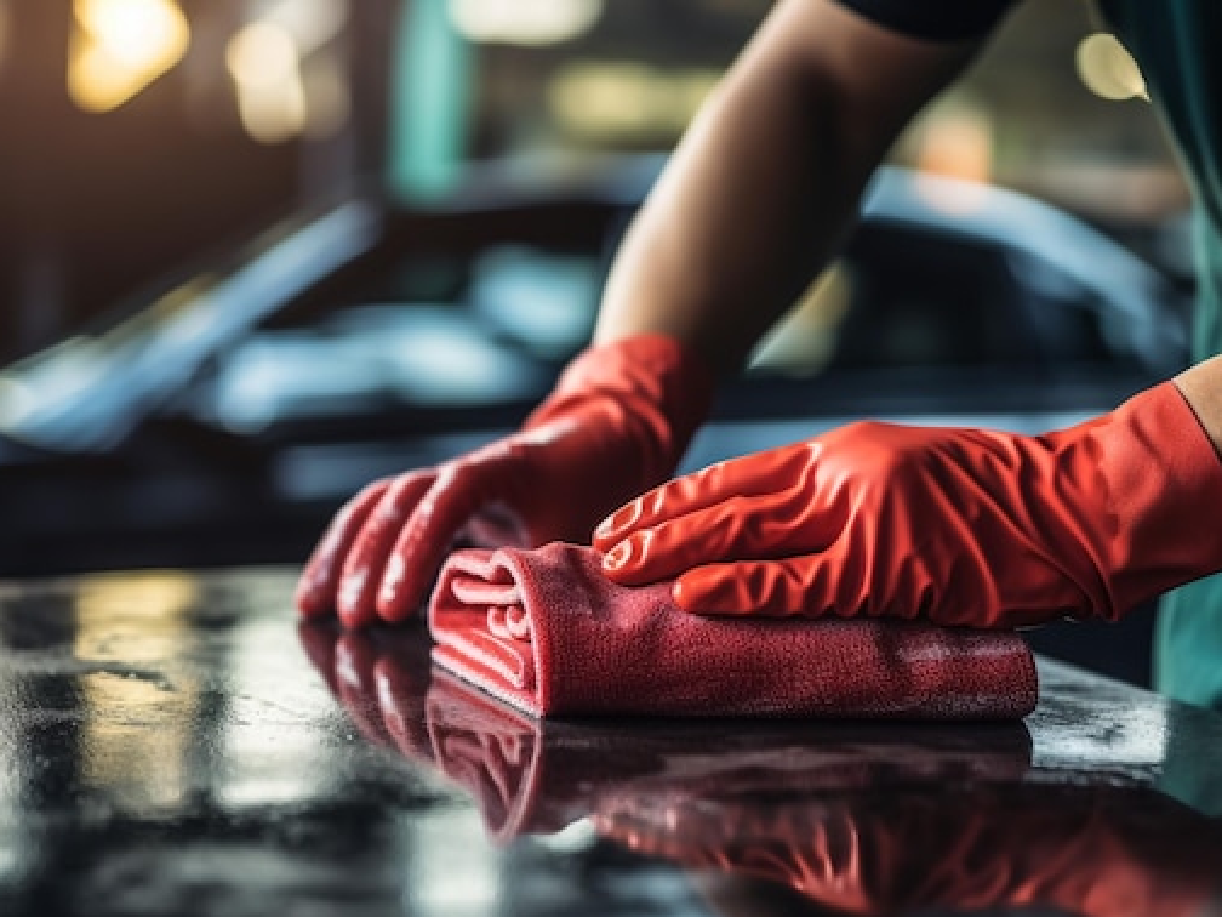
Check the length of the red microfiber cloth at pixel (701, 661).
It measures roughly 211 millimeters.
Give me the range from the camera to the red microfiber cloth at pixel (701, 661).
1055 millimeters.
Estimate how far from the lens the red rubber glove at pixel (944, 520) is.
Close to 1084 millimeters.
